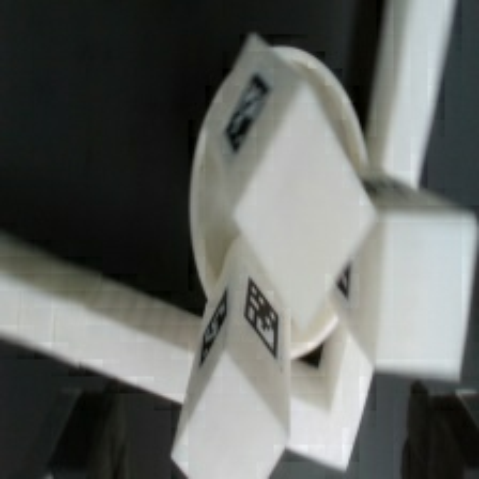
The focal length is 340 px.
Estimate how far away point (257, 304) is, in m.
0.170
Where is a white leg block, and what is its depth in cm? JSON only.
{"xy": [413, 276], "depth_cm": 13.2}
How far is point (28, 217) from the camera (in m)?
0.216
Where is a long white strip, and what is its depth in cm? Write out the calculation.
Location: (415, 39)
Edges: (374, 81), (437, 93)
Apparent span = √((437 - 374)² + (93 - 81)²) = 64 px
Real span ≈ 3.5 cm
Distance from the camera = focal length · real span / apparent span = 340 · 3.5 / 64 = 18.6 cm
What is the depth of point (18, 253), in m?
0.210
